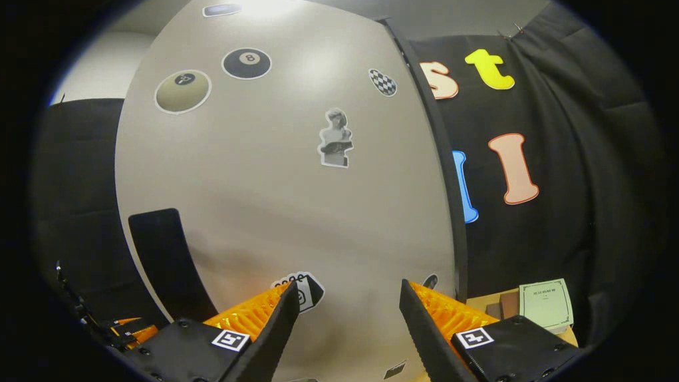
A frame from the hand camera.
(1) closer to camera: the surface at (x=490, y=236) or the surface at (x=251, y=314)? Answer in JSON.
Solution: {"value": "surface at (x=251, y=314)"}
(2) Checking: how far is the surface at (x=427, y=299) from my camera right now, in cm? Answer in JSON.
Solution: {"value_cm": 10.4}
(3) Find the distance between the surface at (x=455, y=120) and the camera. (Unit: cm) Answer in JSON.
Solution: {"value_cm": 65.4}
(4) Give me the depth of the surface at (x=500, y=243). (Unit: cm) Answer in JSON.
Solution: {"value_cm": 58.9}
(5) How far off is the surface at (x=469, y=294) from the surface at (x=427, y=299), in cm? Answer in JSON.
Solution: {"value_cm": 79.2}
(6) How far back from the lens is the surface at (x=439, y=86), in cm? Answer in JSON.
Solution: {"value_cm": 67.0}
